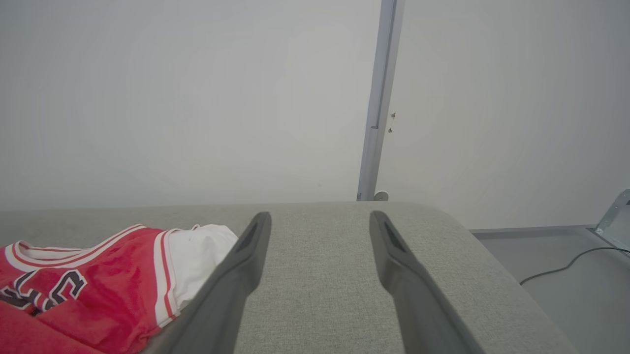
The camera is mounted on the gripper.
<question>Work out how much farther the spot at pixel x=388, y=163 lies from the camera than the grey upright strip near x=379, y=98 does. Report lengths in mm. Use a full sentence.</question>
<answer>The extra depth of the spot at pixel x=388, y=163 over the grey upright strip near x=379, y=98 is 92 mm.</answer>
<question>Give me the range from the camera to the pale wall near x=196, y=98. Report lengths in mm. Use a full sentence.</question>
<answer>Looking through the camera, the pale wall near x=196, y=98 is about 493 mm away.</answer>
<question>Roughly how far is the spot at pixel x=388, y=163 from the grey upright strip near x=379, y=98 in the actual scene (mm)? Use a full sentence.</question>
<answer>The Euclidean distance from the spot at pixel x=388, y=163 to the grey upright strip near x=379, y=98 measures 180 mm.</answer>
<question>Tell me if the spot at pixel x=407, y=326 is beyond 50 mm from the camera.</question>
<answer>yes</answer>
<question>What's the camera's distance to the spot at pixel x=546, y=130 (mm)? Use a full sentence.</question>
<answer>The range from the camera to the spot at pixel x=546, y=130 is 663 mm.</answer>
